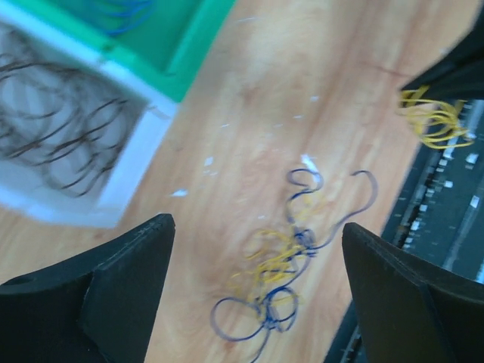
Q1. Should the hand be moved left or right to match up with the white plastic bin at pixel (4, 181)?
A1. left

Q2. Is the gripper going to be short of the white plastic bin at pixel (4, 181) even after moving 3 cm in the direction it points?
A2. yep

